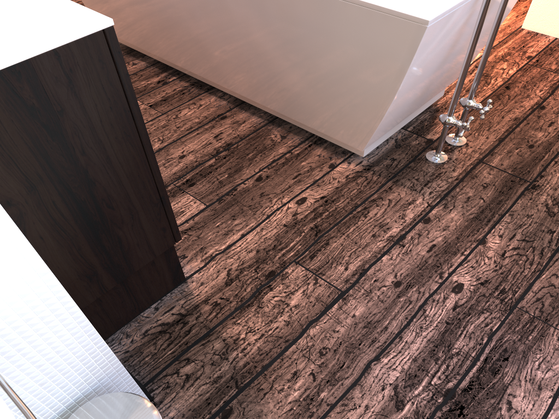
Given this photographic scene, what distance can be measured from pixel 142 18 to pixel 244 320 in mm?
1604

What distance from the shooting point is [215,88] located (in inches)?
94.6

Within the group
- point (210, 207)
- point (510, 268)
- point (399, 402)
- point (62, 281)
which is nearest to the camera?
point (62, 281)

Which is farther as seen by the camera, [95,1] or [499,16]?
[95,1]

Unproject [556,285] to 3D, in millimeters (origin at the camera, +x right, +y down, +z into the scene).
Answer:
(881, 179, 1539)

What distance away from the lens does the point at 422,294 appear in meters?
1.53

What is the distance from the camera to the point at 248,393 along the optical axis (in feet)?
4.38

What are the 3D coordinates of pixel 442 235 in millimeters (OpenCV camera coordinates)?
(572, 23, 1691)

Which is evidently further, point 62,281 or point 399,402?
point 399,402

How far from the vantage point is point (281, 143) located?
2.08m

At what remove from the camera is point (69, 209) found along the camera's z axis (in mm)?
1049

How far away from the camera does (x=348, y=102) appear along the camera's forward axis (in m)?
1.73

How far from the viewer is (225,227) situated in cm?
174

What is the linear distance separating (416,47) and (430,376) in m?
0.94

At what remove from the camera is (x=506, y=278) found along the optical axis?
156cm

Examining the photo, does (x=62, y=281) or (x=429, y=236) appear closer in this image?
(x=62, y=281)

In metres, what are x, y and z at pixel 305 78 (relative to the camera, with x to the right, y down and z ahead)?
(0.10, -0.56, 1.80)

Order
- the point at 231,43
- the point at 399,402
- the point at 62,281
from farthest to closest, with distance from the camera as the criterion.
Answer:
the point at 231,43 → the point at 399,402 → the point at 62,281

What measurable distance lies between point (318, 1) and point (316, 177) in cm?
64

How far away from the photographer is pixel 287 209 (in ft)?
5.89

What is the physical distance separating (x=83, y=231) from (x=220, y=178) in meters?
0.87

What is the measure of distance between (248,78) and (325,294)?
1024 millimetres

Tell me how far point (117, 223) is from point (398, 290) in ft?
2.89
